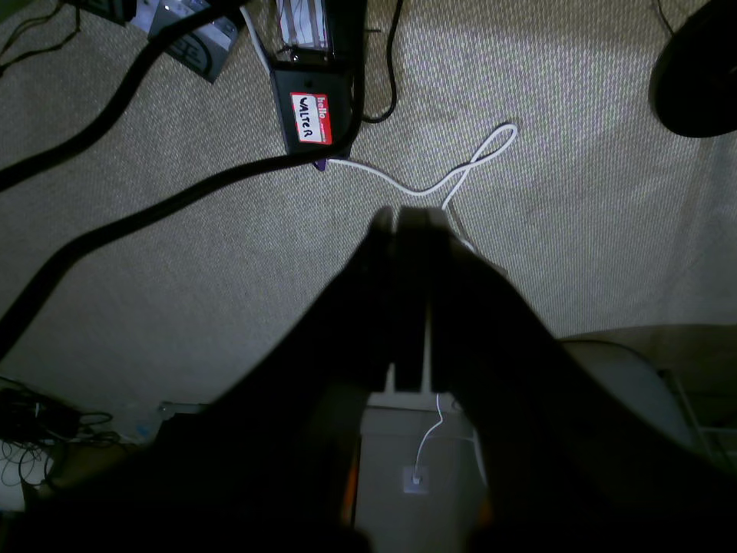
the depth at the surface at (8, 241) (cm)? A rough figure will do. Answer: about 99 centimetres
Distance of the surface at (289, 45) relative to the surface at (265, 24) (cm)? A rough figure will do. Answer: about 5 centimetres
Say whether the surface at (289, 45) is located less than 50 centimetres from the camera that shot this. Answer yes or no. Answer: no
